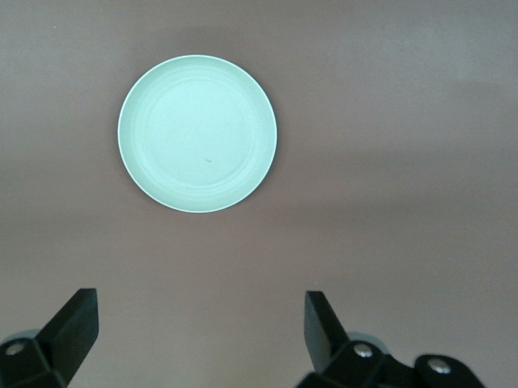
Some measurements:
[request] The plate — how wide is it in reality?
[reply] About 22.7 centimeters
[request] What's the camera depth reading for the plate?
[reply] About 52.0 centimeters
